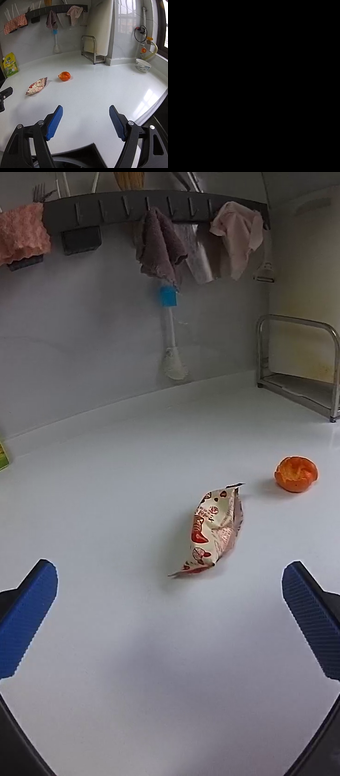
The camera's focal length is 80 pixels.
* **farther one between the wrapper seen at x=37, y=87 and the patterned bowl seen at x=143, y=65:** The patterned bowl
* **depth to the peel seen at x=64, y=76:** 13 inches
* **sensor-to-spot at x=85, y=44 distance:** 21 inches
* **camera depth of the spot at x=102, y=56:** 19 inches
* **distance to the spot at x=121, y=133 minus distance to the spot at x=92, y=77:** -12 inches
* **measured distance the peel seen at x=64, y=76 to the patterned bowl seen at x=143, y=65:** 17 inches
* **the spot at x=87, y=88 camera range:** 12 inches
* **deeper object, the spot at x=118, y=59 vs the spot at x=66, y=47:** The spot at x=66, y=47
